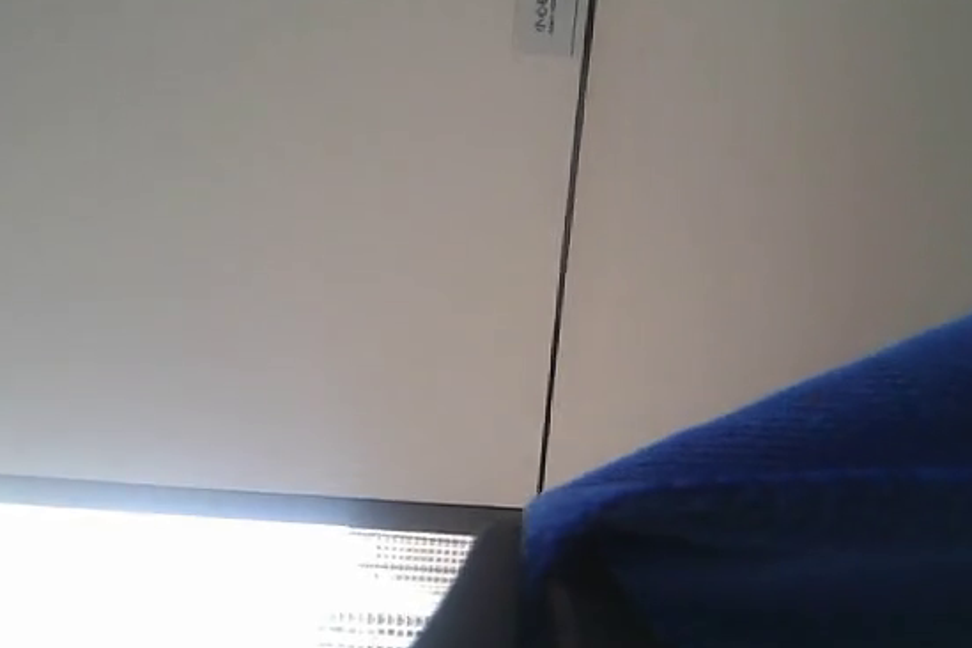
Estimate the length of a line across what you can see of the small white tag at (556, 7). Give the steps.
Actual size ≈ 5.9 cm
Opposite edges: (518, 6), (583, 9)
Size in the image = sqrt((583 - 518)^2 + (9 - 6)^2) = 65 px
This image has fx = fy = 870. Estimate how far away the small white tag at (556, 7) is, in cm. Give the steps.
Depth = focal length * actual size / size in the image = 870 * 5.9 / 65 = 79.0 cm
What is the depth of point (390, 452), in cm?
108.9
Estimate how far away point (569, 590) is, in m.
0.093
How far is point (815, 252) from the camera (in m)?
0.918
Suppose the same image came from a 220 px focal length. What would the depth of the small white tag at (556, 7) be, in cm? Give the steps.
Depth = focal length * actual size / size in the image = 220 * 5.9 / 65 = 20.0 cm
